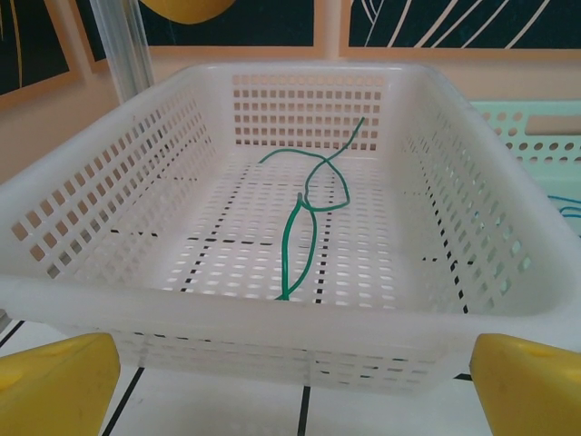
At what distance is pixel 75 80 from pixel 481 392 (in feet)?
1.503

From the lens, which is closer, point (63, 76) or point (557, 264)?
point (557, 264)

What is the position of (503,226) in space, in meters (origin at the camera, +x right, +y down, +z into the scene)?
(0.103, 0.003, 0.171)

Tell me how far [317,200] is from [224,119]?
149 mm

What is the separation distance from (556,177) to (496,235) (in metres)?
0.265

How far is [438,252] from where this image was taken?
244 millimetres

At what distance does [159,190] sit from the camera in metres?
0.296

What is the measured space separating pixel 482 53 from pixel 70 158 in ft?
1.398

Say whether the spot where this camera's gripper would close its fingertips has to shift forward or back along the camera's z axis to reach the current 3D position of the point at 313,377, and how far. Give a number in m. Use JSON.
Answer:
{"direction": "forward", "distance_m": 0.090}

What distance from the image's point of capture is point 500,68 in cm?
40.8

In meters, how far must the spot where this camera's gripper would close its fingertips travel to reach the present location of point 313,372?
0.094

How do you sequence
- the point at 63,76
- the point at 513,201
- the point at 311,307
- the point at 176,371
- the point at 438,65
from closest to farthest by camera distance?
the point at 311,307 → the point at 513,201 → the point at 176,371 → the point at 63,76 → the point at 438,65

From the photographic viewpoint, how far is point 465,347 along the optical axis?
105 millimetres

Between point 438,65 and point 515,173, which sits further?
point 438,65

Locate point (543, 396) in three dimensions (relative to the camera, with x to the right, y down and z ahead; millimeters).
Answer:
(49, 34, 69)

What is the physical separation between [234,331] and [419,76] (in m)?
0.335

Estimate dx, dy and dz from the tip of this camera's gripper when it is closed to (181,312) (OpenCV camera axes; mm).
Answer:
(-36, -4, 23)

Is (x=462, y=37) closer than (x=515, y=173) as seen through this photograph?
No

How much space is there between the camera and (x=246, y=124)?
1.358 feet

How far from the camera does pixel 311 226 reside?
317 millimetres

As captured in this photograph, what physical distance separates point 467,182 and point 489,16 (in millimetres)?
277

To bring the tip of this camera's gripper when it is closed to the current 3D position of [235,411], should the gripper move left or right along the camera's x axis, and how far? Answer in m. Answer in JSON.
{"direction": "left", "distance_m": 0.030}

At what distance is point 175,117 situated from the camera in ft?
1.078

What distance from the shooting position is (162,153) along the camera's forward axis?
0.997ft

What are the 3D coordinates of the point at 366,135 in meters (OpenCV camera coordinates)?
(0.088, -0.096, 0.409)

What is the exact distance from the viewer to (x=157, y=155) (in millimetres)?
294

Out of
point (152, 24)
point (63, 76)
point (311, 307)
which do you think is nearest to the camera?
point (311, 307)
